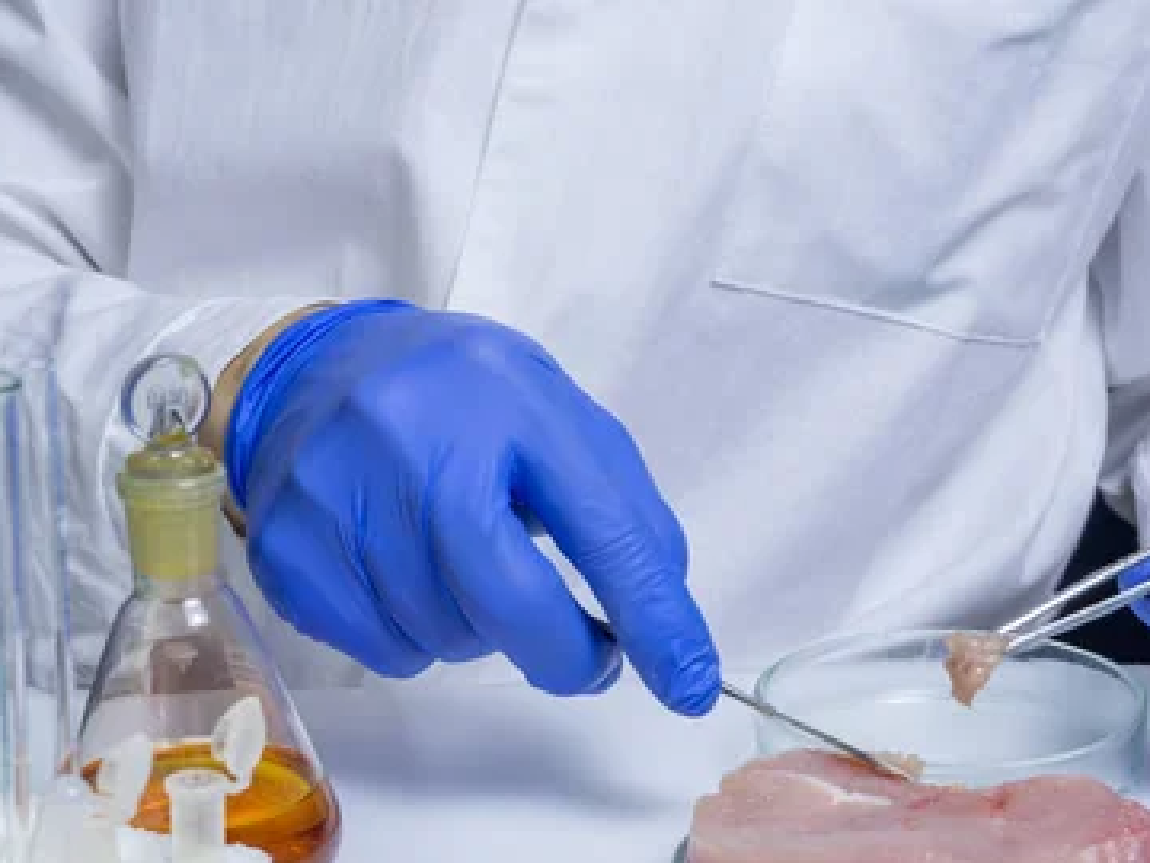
Which sits further from the lens, the orange liquid flask near (199, 650) or the spot at pixel (257, 161)?
=> spot at pixel (257, 161)
farther from camera: the blue latex glove near (455, 506) than the spot at pixel (1135, 340)? Write 1 for yes and 0 for no.
=> 0
what is distance between the blue latex glove near (455, 506) and the test tube near (46, 637)
[inches] Just the number.
=> 4.8
I want to know how far the spot at pixel (269, 145) is from the camera. [inches] Just the number.
=> 36.8
Work out whether the test tube near (46, 637) or the spot at pixel (94, 538) is the more distant one.
=> spot at pixel (94, 538)
